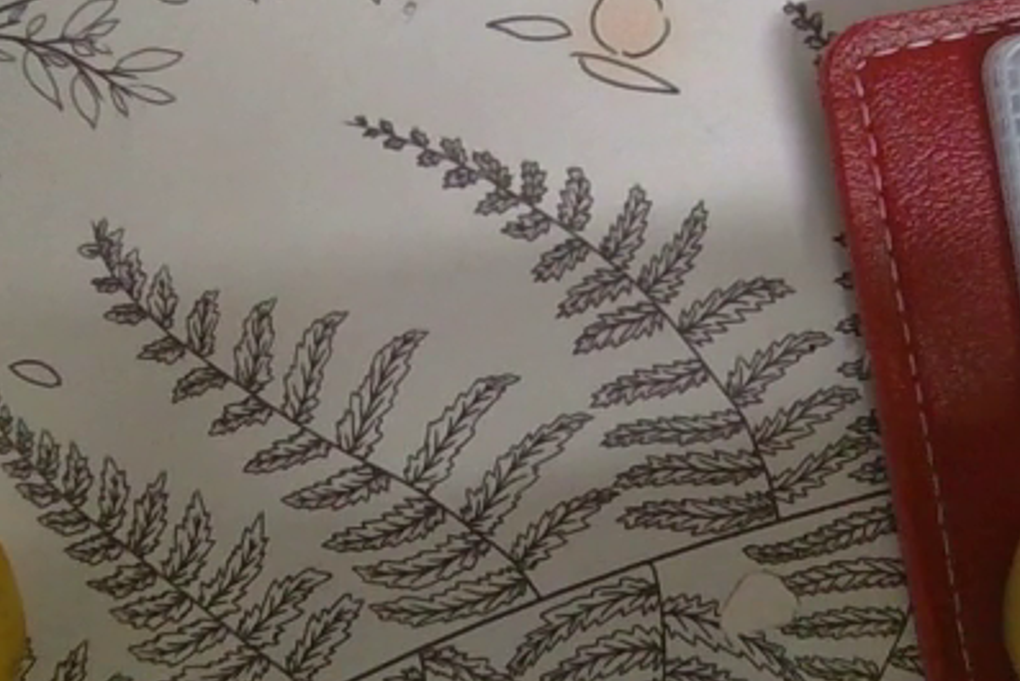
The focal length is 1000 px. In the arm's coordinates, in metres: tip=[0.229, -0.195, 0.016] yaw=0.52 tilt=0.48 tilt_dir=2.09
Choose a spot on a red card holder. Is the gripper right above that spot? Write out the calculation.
Red card holder: pixel (915, 165)
Where the gripper would land: (513, 564)
Error right in the picture: about 0.038 m
Error up in the picture: about 0.038 m
Picture right, in the arm's axes = (cos(yaw), sin(yaw)) = (cos(0.52), sin(0.52)) = (0.868, 0.497)
Picture up, in the arm's axes = (-sin(yaw), cos(yaw)) = (-0.497, 0.868)
Move = error right * picture right + error up * picture up = 0.038 * (0.868, 0.497) + 0.038 * (-0.497, 0.868) = (0.014, 0.052) m
New position = tip + move = (0.229, -0.195) + (0.014, 0.052) = (0.243, -0.143) m
Length of the move = sqrt(0.014^2 + 0.052^2) = 0.054 m
Lined up (within 0.02 m)? 0.054 >= 0.02, so no
